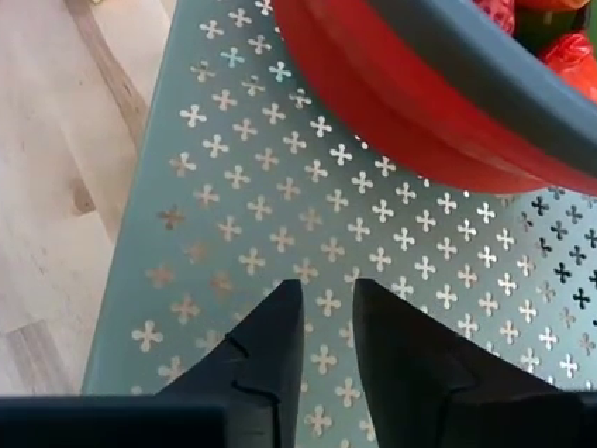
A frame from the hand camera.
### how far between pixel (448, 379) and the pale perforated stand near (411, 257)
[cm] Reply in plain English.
About 8.7 cm apart.

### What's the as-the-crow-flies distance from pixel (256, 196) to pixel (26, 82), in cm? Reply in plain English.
~20.1 cm

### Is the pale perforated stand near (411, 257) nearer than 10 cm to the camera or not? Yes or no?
No.

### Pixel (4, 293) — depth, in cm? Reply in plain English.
Estimated at 22.4 cm.

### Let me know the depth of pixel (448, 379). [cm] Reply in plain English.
It's about 6.2 cm away.

